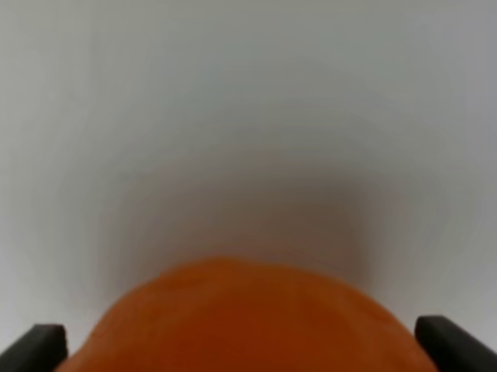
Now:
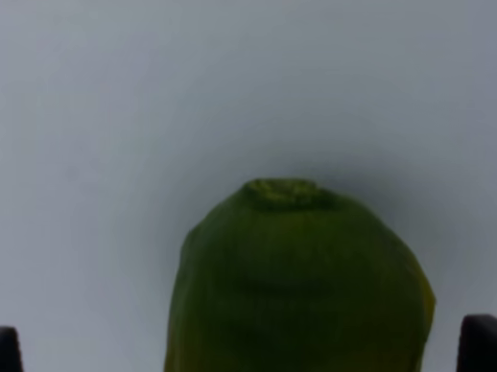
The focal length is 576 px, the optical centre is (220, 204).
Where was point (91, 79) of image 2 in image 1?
out of view
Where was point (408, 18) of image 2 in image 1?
out of view
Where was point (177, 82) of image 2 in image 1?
out of view
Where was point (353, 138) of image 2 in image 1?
out of view
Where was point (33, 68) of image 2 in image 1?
out of view
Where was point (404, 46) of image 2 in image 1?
out of view
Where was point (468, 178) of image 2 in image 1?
out of view
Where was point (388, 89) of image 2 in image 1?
out of view
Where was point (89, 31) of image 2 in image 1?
out of view
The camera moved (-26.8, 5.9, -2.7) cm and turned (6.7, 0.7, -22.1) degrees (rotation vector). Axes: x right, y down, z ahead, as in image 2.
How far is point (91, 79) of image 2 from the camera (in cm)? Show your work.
Same point in image 1: out of view, so can't triangulate
Depth by eye ≈ 17.0 cm
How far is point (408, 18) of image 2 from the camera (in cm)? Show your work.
Same point in image 1: out of view, so can't triangulate
Depth by eye ≈ 16.7 cm
